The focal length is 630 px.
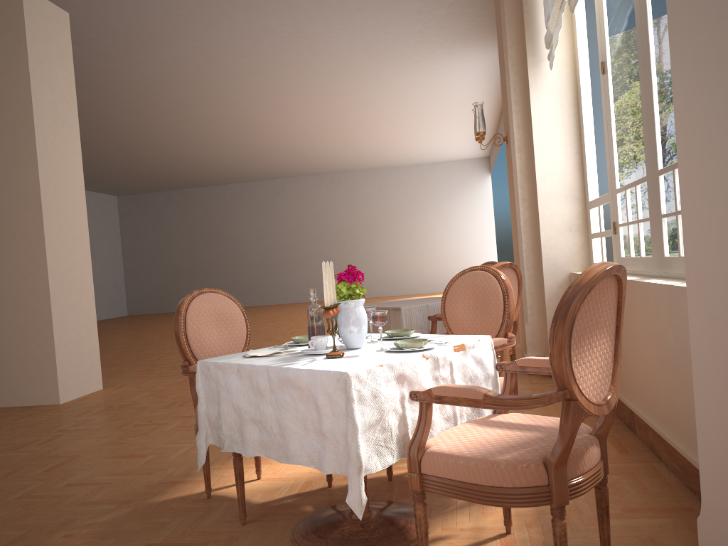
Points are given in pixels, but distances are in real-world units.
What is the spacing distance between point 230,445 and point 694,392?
1.47 meters

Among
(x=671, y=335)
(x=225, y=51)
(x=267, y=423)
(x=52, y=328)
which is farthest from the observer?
(x=225, y=51)

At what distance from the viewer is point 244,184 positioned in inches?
800

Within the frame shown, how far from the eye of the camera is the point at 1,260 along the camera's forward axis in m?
5.49

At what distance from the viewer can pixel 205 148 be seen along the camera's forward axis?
47.9ft

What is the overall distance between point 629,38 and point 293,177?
56.5 feet

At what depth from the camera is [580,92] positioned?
4649mm

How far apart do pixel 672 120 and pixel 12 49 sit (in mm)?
5265

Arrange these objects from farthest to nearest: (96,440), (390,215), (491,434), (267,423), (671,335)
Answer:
1. (390,215)
2. (96,440)
3. (671,335)
4. (267,423)
5. (491,434)

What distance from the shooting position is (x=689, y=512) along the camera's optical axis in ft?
7.40

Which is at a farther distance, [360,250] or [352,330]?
[360,250]

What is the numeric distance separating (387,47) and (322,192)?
11285mm

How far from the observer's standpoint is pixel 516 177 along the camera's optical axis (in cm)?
503

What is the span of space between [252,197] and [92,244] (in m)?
5.11

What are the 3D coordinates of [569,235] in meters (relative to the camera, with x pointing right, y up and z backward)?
(1.57, 0.34, -4.80)

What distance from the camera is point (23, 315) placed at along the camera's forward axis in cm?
548

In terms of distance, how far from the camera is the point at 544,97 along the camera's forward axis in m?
4.80

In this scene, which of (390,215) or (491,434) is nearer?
(491,434)

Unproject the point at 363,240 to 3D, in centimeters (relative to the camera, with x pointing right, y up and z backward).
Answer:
(-1, 126, -1979)

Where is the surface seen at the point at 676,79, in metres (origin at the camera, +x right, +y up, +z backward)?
(0.63, 0.41, -1.27)

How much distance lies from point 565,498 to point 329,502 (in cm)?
125

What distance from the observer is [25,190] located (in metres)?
5.44

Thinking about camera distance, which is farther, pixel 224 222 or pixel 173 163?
pixel 224 222
